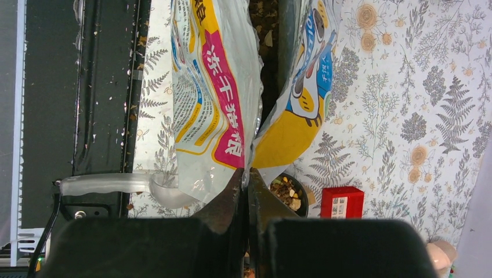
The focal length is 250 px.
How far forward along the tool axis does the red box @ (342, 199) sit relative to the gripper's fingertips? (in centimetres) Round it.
12 cm
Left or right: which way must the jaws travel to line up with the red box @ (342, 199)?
right
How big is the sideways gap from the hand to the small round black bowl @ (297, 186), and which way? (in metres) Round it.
right: 0.08 m
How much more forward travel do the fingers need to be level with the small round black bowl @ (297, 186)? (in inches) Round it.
5 in
